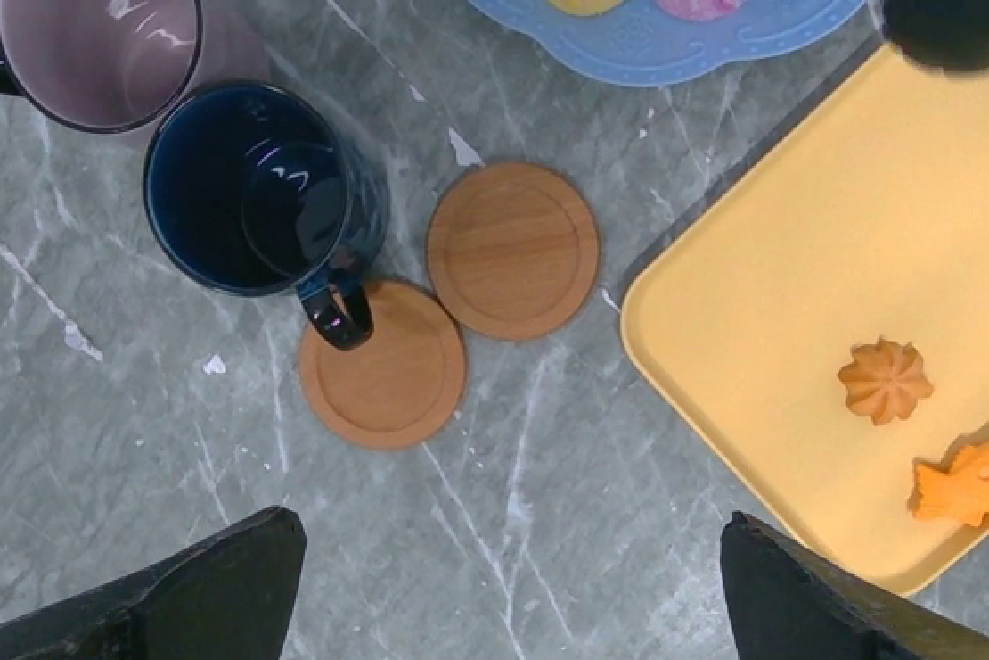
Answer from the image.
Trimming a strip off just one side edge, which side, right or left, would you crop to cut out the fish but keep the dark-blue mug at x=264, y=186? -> Right.
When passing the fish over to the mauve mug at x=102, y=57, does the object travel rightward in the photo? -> No.
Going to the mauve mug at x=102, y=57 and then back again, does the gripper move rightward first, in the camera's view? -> No.
